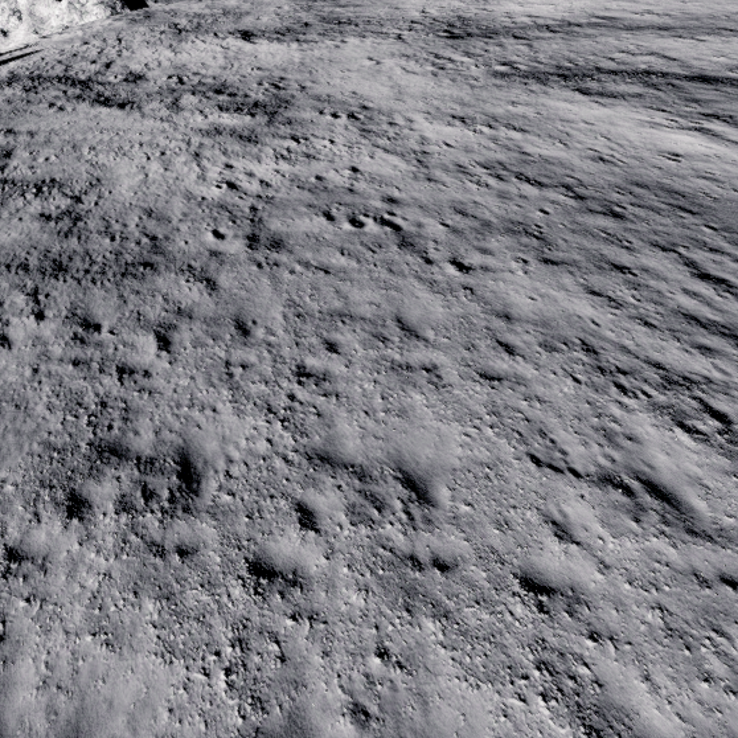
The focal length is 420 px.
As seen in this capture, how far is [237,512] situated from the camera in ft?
23.7

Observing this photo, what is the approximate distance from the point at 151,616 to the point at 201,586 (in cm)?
76

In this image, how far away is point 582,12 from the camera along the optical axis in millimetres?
38981

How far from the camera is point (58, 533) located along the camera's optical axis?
275 inches

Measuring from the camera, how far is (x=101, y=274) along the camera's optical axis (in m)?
12.2

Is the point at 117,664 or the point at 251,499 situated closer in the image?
the point at 117,664

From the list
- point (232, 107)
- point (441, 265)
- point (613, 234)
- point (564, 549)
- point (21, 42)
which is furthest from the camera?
point (21, 42)

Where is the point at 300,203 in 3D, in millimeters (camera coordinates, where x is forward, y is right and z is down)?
(15028, -2485, -6001)

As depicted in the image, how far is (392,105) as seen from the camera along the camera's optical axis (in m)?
22.5

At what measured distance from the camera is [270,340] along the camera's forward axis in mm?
10131

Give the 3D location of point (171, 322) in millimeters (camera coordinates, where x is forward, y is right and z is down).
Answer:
(10674, -5127, -1222)

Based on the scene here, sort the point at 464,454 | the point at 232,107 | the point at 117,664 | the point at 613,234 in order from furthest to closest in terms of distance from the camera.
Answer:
the point at 232,107 > the point at 613,234 > the point at 464,454 > the point at 117,664

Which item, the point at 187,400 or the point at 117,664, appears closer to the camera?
the point at 117,664

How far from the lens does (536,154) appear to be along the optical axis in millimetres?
17375

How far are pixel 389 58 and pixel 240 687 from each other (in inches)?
1423

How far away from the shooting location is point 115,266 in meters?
12.5

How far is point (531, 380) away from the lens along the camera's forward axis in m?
9.15

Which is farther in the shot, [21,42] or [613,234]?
[21,42]

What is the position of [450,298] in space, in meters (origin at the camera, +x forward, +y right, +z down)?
(11.10, 2.09, -1.86)

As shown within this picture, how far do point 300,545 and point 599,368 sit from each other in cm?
715

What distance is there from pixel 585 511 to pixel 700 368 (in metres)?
4.67

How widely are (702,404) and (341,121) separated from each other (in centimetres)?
1976

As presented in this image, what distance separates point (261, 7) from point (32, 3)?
3209cm
